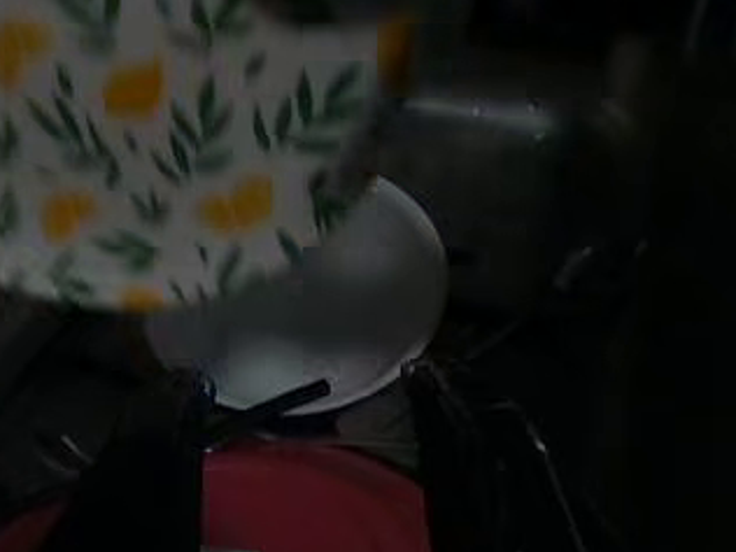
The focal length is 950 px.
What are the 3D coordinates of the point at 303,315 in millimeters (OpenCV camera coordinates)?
(-31, 19, 463)

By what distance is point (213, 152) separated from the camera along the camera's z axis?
0.241 m

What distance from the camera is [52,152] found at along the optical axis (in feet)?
0.815

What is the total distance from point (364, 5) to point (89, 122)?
0.080 m

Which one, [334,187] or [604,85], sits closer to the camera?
[334,187]

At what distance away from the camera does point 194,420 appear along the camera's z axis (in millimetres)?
94

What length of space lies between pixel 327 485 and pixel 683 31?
24.4 centimetres

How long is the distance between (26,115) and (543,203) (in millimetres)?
343

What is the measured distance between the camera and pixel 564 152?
55.4cm

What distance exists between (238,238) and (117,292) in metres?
0.044

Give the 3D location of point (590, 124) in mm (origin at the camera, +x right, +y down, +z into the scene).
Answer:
(126, -87, 562)

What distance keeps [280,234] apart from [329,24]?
63 mm

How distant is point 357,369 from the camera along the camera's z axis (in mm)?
443

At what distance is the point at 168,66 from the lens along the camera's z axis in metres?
0.227

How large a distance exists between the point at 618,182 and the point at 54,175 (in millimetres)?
344

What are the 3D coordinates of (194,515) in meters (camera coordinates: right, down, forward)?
(-0.015, 0.021, 0.084)

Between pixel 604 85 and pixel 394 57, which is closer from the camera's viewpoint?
pixel 394 57

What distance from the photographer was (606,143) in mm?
546

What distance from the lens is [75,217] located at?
260 mm

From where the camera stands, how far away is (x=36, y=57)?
0.231 m
